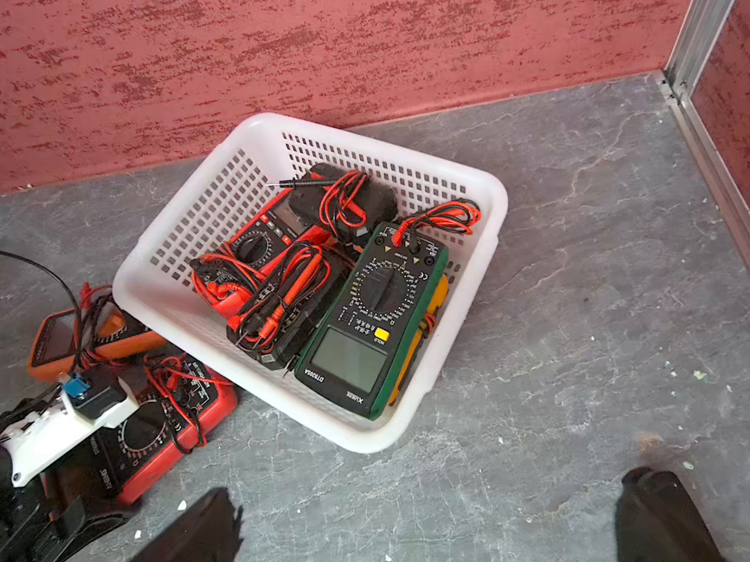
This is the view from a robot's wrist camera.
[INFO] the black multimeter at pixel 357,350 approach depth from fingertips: 230 mm.
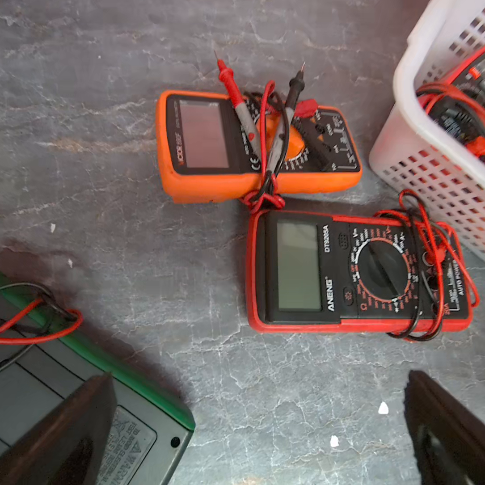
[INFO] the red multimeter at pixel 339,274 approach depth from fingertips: 127 mm.
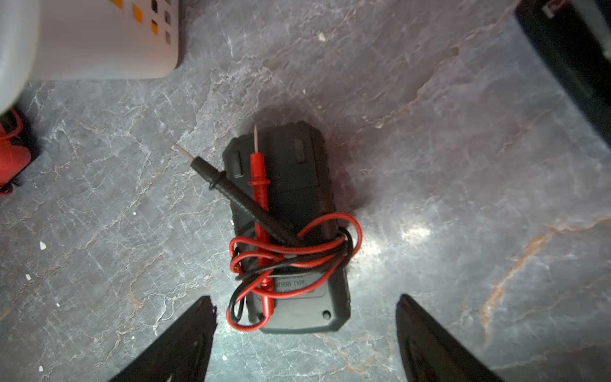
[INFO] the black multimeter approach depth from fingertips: 60 mm.
